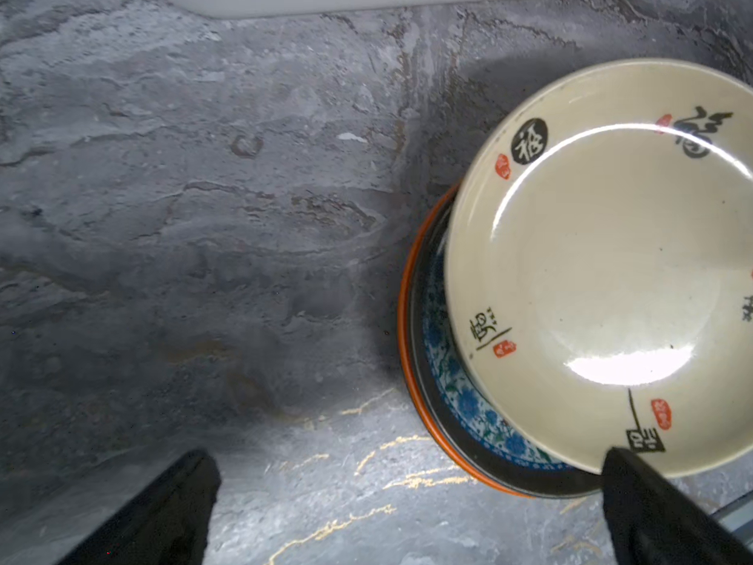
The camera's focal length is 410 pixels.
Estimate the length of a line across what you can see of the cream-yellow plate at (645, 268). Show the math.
Physical size ≈ 15.2 cm
Opposite edges: (581, 70), (706, 469)
Size in pixels = √((706 − 581)² + (469 − 70)²) = 418 px
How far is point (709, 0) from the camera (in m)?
0.279
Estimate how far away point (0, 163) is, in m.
0.173
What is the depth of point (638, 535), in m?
0.074
